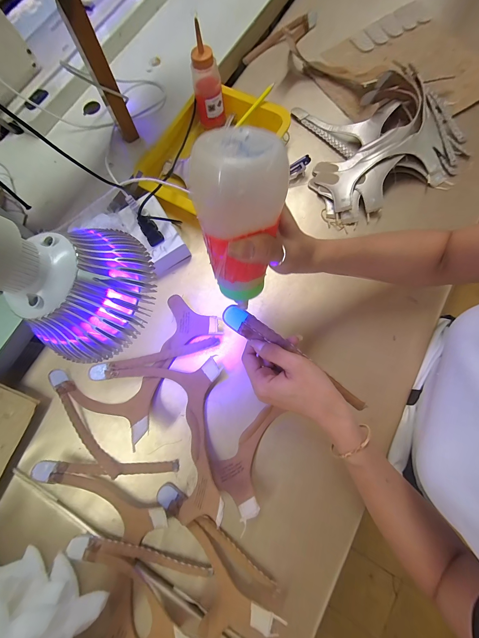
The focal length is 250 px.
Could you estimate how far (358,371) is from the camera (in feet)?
1.24

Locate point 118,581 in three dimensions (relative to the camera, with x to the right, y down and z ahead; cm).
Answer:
(-15.6, 33.9, 32.8)

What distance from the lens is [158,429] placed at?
1.239ft

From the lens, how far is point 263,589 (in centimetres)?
31.9

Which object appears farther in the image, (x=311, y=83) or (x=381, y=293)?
(x=311, y=83)

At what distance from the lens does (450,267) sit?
0.31 m

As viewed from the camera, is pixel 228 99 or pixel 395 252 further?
pixel 228 99

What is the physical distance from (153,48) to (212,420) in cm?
76.4

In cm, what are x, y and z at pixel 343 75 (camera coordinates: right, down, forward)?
(20.0, -46.7, 48.6)

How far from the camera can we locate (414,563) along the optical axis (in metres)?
0.25

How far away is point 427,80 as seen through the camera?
44.6 cm

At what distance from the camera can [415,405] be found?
359 millimetres

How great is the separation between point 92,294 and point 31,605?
39.0 cm

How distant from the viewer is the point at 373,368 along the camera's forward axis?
1.230 feet

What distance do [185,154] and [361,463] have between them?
1.934 feet

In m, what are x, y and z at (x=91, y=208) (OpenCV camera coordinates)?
(-0.231, -0.172, 0.396)

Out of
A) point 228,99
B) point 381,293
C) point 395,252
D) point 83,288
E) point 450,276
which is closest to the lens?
point 83,288

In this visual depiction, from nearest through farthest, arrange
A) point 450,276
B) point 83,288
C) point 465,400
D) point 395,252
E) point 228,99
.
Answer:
point 83,288, point 465,400, point 395,252, point 450,276, point 228,99

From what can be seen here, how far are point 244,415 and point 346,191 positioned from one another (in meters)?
0.39

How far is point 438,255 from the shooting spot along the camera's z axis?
0.995 ft

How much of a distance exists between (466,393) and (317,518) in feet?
0.81

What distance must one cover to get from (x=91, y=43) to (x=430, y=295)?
58.2 centimetres

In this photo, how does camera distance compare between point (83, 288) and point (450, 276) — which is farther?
point (450, 276)
